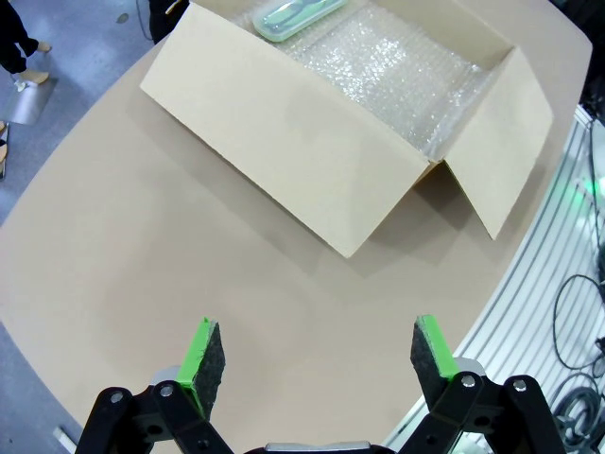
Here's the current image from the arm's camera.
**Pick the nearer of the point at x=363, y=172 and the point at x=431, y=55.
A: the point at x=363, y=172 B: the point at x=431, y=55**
A

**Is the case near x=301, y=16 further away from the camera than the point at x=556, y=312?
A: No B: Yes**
A

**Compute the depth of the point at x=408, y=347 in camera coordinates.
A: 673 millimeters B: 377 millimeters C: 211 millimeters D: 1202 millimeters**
B

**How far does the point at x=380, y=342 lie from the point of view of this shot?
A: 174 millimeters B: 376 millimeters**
B

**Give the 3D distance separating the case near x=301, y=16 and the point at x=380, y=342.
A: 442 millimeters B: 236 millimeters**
A

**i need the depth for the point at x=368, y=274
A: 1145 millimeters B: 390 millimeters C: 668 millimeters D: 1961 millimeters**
B

